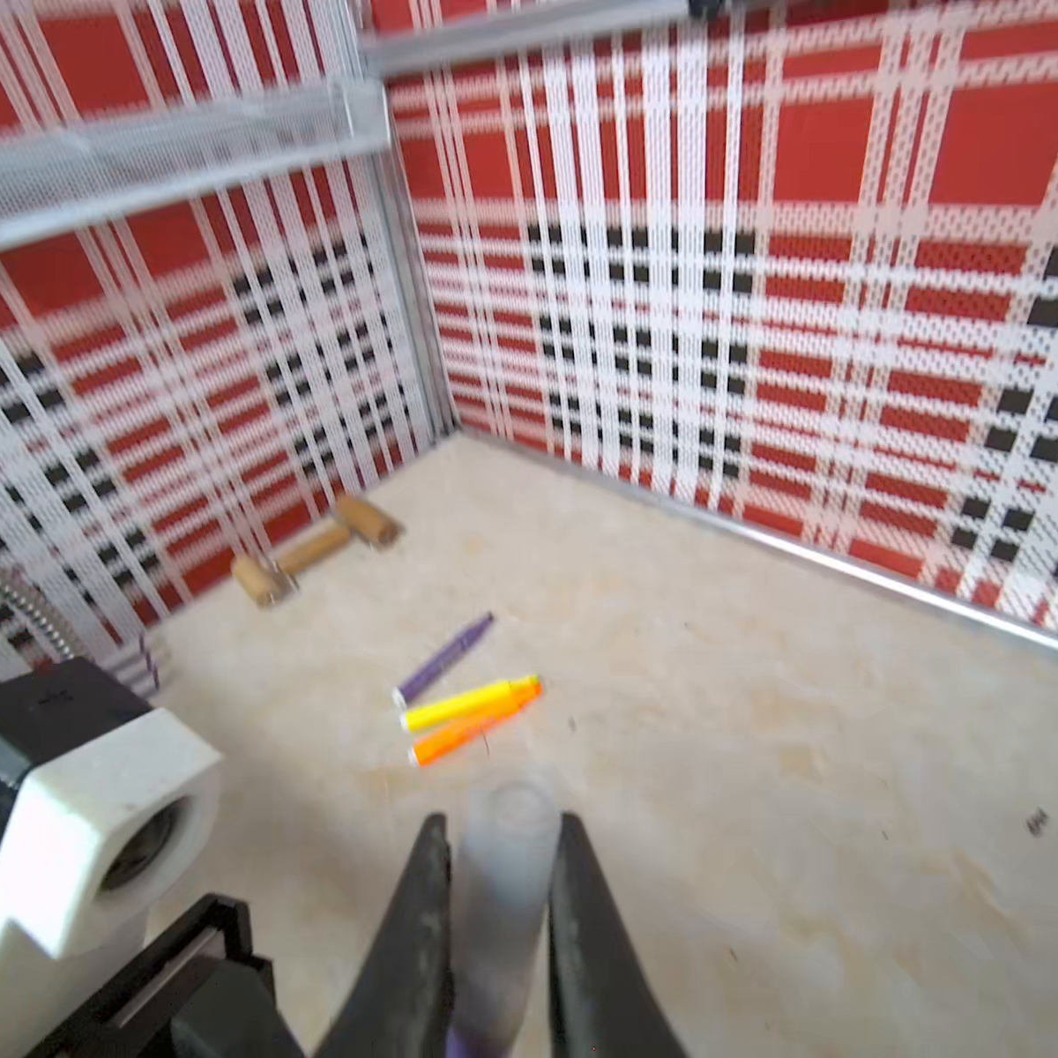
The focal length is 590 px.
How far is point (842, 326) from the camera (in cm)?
51.8
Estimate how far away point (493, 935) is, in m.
0.08
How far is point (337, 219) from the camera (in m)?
0.75
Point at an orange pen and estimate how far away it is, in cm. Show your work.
Position in the image: (453, 736)
Endpoints: (411, 759), (541, 690)
Apparent span = sqrt((541 - 411)**2 + (759 - 690)**2) = 147 px
Physical span ~ 12.2 cm
Distance = focal length * physical span / apparent span = 590 * 12.2 / 147 = 49.0 cm
